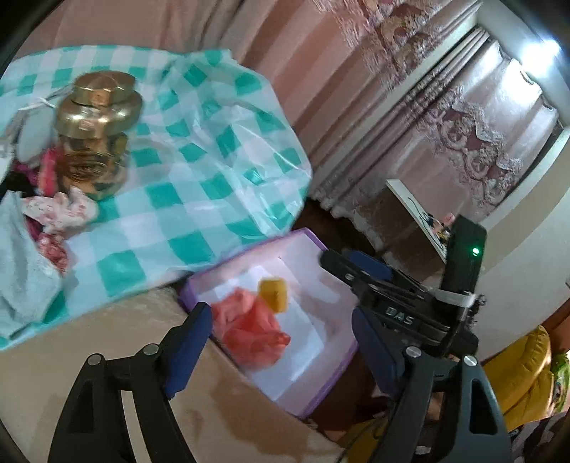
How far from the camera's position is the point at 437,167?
1261 millimetres

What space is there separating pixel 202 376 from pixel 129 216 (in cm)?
23.9

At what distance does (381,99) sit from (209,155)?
1051 mm

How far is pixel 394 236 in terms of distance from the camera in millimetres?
1705

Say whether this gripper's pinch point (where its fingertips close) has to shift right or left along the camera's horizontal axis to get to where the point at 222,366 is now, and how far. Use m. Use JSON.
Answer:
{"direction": "left", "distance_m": 0.065}

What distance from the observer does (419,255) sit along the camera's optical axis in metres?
1.54

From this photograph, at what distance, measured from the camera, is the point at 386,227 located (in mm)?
1721

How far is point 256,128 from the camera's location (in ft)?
1.40

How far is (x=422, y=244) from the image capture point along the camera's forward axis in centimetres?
149.7

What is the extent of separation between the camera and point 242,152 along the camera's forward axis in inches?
17.02

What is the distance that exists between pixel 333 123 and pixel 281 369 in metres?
1.01

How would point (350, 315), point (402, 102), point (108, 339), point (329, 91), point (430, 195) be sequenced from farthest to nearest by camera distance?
point (430, 195) > point (402, 102) > point (329, 91) > point (350, 315) > point (108, 339)

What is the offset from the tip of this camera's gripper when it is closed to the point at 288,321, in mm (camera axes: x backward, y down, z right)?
(-320, 130, 15)

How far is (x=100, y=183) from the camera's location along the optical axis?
0.730 feet

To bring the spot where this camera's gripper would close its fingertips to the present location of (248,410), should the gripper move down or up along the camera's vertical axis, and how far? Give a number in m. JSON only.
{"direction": "down", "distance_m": 0.139}

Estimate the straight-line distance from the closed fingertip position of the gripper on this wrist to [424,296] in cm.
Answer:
11.3

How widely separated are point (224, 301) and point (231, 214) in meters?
0.15

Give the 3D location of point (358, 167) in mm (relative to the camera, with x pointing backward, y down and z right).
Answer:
(-1535, -592, 591)

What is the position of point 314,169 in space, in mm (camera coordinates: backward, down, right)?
(-1342, -483, 211)

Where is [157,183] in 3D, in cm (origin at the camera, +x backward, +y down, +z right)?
(-32.8, -10.5, -21.5)

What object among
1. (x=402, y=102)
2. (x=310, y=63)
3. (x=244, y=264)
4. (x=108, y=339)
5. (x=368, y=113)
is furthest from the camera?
(x=402, y=102)

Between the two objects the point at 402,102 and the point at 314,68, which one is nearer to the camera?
the point at 314,68

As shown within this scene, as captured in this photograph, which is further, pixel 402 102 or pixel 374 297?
pixel 402 102

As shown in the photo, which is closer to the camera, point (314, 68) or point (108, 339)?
point (108, 339)

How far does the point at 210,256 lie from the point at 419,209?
1.52m

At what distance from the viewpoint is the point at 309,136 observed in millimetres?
964

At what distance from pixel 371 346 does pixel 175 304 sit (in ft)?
0.77
